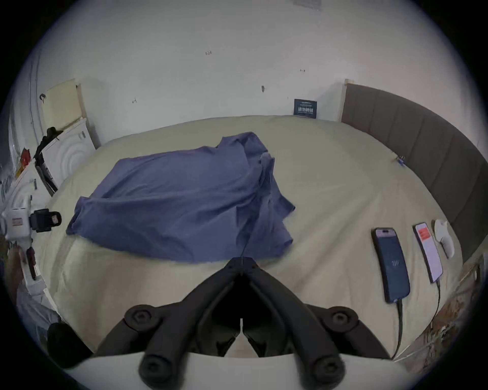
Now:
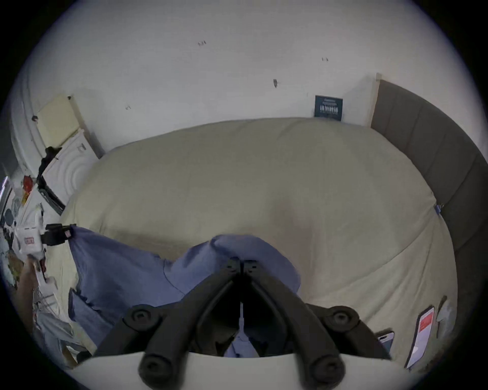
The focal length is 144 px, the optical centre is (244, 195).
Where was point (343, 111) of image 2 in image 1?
[317, 111]
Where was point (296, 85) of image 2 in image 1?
[279, 90]
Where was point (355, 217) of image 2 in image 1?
[326, 157]
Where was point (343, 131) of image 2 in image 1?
[316, 122]
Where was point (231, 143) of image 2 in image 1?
[228, 127]
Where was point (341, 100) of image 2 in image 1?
[315, 102]
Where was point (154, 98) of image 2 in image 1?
[159, 94]
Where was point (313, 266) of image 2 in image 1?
[300, 176]
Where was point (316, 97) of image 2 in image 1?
[295, 100]
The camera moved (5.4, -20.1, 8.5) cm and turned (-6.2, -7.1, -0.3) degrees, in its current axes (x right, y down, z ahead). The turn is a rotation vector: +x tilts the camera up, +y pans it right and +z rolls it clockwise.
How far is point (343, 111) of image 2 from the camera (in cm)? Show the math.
In image 1: (317, 111)
Lens distortion: too large to triangulate
Estimated depth ≈ 62.2 cm
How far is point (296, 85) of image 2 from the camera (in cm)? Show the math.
In image 1: (279, 90)
Lens distortion: too large to triangulate
Estimated depth ≈ 57.9 cm
